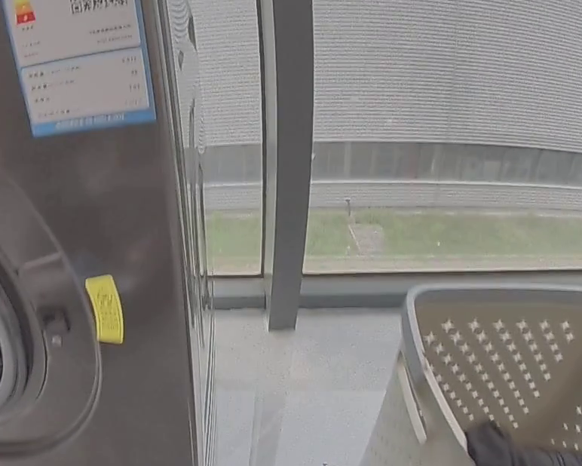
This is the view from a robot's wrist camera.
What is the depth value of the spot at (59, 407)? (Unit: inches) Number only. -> 11.3
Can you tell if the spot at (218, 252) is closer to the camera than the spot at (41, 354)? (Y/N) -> N
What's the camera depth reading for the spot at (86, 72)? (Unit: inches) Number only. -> 6.5
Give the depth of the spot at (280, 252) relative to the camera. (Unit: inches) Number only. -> 33.2
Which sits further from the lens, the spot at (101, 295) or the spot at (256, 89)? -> spot at (256, 89)
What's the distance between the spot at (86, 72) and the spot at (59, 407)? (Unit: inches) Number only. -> 11.4
